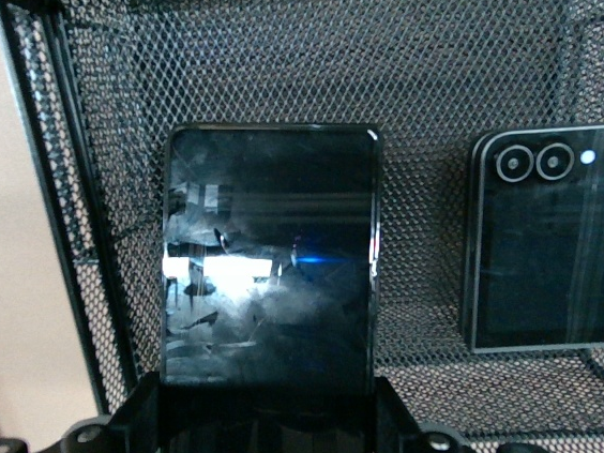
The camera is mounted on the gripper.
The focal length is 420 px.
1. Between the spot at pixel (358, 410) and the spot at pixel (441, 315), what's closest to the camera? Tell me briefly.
The spot at pixel (358, 410), it seems.
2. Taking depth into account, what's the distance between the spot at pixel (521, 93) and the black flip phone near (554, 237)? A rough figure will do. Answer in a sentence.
The distance is about 6 inches.
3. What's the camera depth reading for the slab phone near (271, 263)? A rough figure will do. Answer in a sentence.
It's about 5 inches away.
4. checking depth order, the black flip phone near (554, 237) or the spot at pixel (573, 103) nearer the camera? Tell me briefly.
Looks like the black flip phone near (554, 237).
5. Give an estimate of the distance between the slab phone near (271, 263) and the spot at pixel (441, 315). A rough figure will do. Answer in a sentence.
It's about 8 inches.
